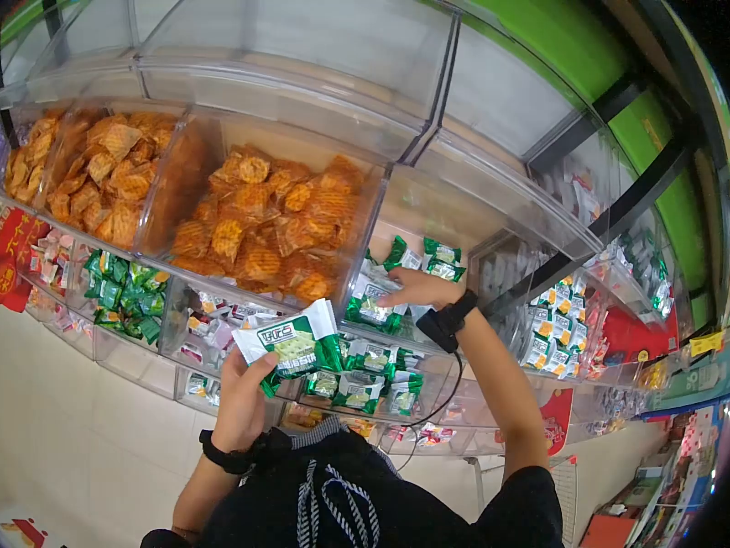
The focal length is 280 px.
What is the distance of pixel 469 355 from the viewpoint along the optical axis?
0.338 metres

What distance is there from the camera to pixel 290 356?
0.262 meters

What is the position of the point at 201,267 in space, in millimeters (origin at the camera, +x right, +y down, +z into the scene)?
(-219, -10, 331)

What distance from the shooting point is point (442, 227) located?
576 millimetres

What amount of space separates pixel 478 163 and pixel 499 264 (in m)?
0.408

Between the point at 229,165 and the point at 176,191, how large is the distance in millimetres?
113

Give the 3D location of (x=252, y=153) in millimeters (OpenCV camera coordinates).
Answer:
(-193, -214, 431)

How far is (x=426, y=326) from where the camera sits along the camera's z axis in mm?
399

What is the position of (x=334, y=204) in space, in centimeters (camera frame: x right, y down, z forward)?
(-4.8, -11.2, 44.2)

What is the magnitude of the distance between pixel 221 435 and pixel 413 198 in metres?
0.558

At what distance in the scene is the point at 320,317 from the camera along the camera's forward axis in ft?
0.948

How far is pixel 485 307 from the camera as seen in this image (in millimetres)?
587

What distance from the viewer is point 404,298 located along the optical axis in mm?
391

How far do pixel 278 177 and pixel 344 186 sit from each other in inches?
4.71

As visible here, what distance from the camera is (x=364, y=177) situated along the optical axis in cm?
46.8

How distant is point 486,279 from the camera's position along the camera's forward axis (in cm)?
61.2
